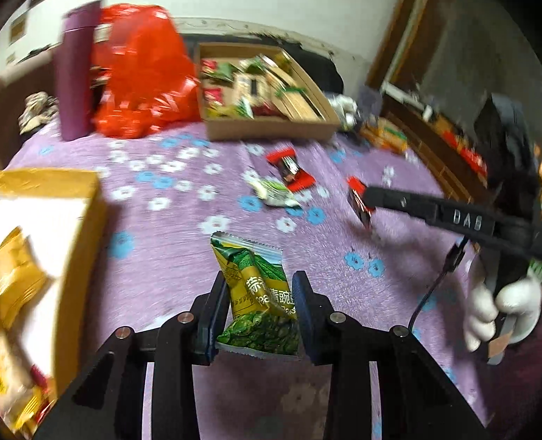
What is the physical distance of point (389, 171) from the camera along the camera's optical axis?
0.36 m

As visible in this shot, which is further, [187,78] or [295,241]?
[187,78]

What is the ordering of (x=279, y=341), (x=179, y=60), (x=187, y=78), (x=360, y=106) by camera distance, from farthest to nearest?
(x=360, y=106)
(x=187, y=78)
(x=179, y=60)
(x=279, y=341)

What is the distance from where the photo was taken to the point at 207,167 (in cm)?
24.0

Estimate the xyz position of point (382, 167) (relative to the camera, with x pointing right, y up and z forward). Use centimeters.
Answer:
(21.6, 10.2, 37.1)

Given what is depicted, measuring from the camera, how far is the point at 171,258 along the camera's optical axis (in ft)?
0.53

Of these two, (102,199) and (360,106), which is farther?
(360,106)

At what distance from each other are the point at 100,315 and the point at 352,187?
23.7 cm

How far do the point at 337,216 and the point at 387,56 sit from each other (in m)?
1.66

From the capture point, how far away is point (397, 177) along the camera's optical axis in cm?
36.3

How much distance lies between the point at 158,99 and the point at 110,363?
12.61 inches

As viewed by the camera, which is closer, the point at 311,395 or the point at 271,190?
the point at 311,395

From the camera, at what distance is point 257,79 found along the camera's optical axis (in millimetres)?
332

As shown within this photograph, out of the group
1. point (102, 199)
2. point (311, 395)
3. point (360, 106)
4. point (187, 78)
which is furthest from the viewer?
point (360, 106)

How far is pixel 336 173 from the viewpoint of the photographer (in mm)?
289

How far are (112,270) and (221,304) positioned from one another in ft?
0.39

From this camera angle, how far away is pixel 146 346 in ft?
0.20

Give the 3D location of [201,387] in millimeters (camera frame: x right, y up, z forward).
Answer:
(-45, -112, 107)

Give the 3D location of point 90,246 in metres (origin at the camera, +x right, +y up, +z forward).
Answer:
(-0.138, -0.020, 0.122)

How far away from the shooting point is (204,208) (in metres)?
0.20

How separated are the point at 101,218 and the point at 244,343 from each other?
15.8 cm

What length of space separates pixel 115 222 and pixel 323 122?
0.30m

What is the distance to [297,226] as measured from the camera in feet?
0.72
